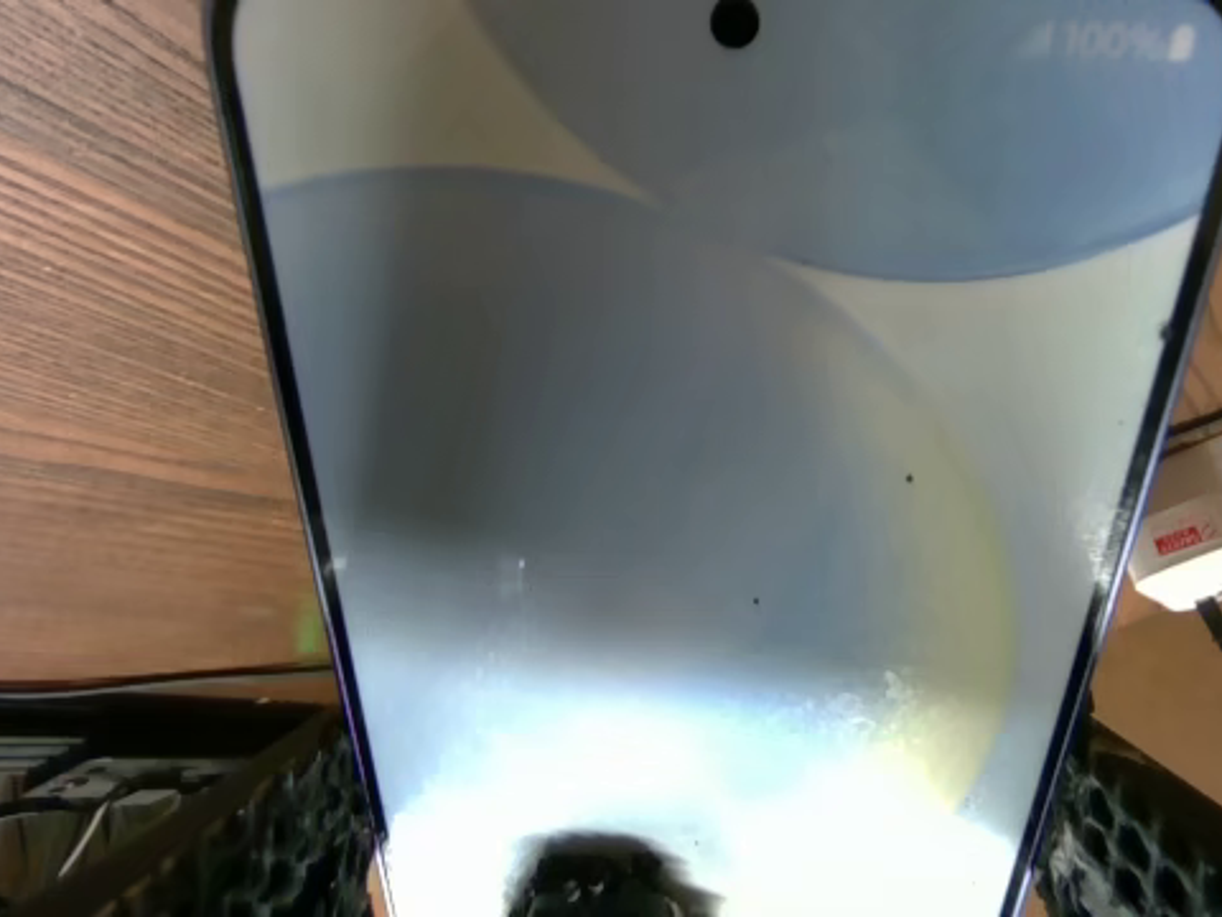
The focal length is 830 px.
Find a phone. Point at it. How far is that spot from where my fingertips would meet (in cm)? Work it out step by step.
Where the fingertips would meet: pixel (714, 752), depth: about 9.5 cm
Phone: pixel (729, 268), depth: about 6.9 cm
Ahead = object depth - fingertip depth = 6.9 - 9.5 = -2.6 cm
Right of the fingertips: about 0.2 cm
Down from the fingertips: about -5.0 cm
Straight-line distance = sqrt(ahead^2 + right^2 + down^2) = sqrt((-2.6)^2 + 0.2^2 + (-5.0)^2) = 5.6 cm
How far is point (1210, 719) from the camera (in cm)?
67.1
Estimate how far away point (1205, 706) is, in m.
0.68
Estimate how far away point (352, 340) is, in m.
0.07
